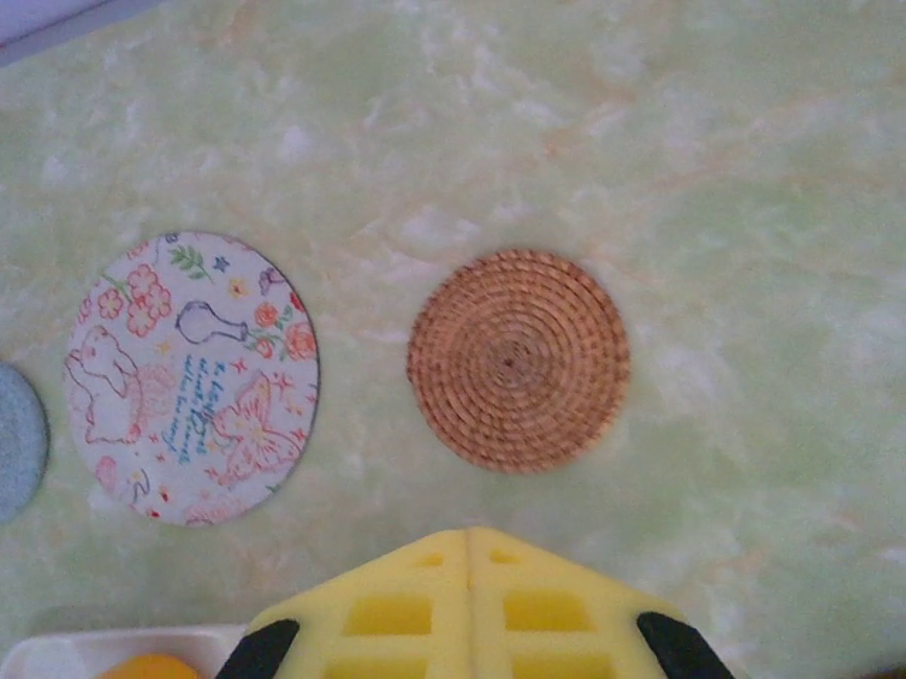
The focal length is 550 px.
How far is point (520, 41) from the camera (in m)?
0.280
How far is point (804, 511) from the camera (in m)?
0.233
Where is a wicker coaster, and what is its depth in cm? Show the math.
Location: (517, 367)
Edge pixels: (441, 439), (596, 284)
Span in the image = sqrt((596 - 441)^2 + (439 - 284)^2) = 219 px
Physical span: about 10.7 cm
Depth = focal length * physical span / span in the image = 550 * 10.7 / 219 = 26.9 cm
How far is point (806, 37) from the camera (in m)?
0.243
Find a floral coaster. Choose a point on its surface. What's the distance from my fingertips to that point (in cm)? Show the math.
Where the fingertips would meet: pixel (467, 556), depth: about 9.3 cm
Floral coaster: pixel (190, 375), depth: about 32.3 cm
Forward = object depth - fingertip depth = 32.3 - 9.3 = 23.0 cm
Right of the fingertips: about -15.9 cm
Down from the fingertips: about -1.6 cm
Distance = sqrt(forward^2 + right^2 + down^2) = sqrt(23.0^2 + (-15.9)^2 + (-1.6)^2) = 28.0 cm
